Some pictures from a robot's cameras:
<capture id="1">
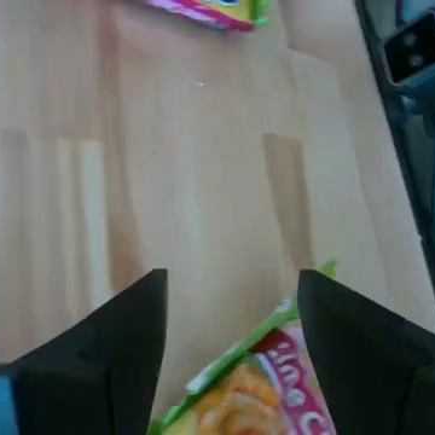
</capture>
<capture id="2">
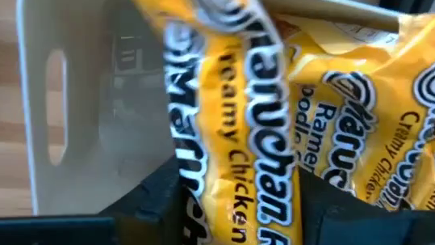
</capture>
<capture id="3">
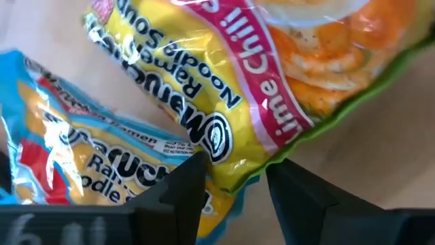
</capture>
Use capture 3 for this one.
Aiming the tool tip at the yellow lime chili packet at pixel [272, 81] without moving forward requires 1.1 cm to the right and 4.2 cm up.
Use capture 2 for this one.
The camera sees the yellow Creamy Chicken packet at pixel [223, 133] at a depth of 7.1 cm.
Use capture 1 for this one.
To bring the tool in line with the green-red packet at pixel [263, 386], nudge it right.
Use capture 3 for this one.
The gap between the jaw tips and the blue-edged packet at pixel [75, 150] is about 8.4 cm.
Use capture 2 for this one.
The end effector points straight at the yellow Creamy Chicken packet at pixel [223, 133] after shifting 0.5 cm to the left and 2.7 cm up.
